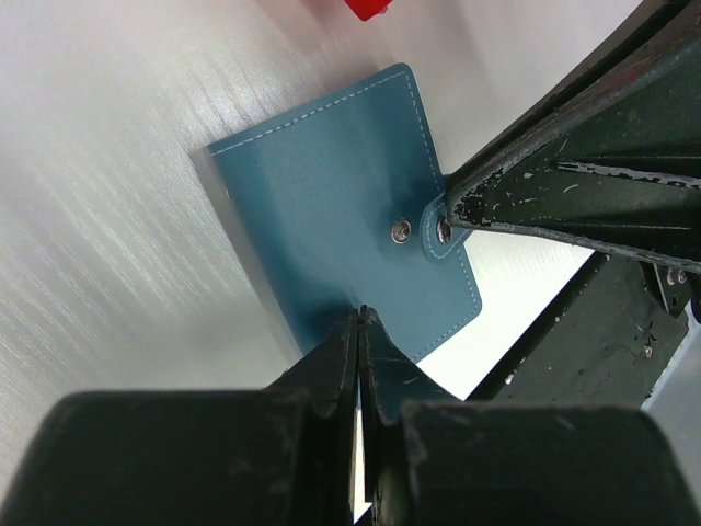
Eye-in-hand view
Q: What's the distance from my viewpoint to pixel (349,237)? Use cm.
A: 14.5
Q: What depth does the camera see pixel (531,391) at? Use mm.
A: 230
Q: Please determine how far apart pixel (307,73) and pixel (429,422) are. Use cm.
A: 13.8
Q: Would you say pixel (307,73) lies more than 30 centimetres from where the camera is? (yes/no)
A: No.
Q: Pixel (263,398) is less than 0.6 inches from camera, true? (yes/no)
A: No.
